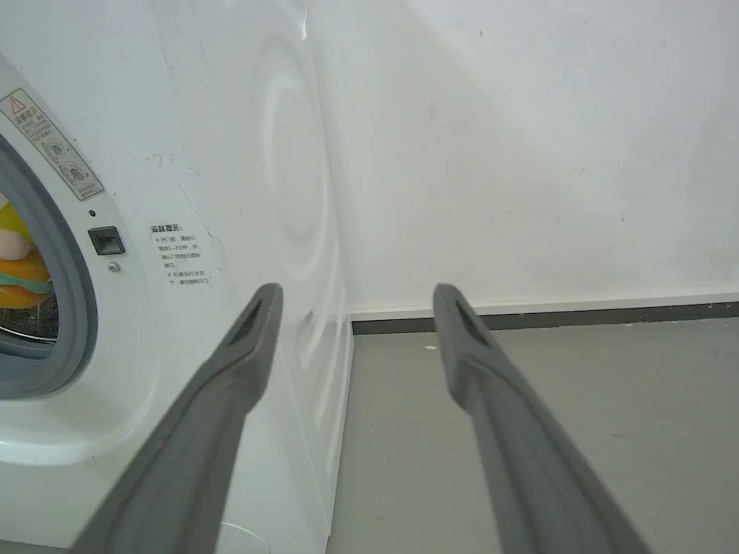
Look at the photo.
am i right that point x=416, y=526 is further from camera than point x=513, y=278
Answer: no
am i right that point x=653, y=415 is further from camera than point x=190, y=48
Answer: yes
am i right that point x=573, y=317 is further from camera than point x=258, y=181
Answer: yes
